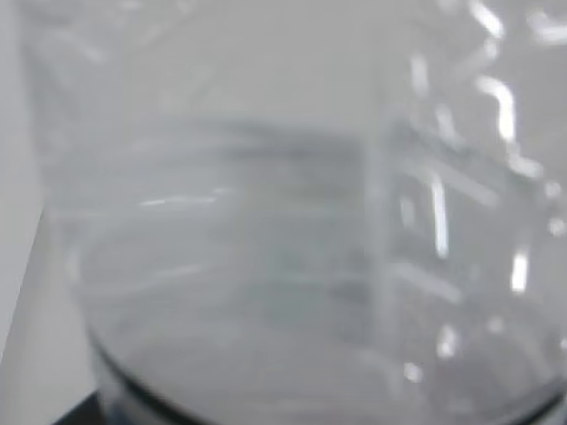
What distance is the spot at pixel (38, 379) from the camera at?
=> 16.1 inches
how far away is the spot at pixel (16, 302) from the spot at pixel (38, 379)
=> 2.1 inches
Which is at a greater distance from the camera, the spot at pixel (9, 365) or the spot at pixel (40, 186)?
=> The spot at pixel (40, 186)
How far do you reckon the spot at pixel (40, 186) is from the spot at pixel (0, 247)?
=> 2.5 inches
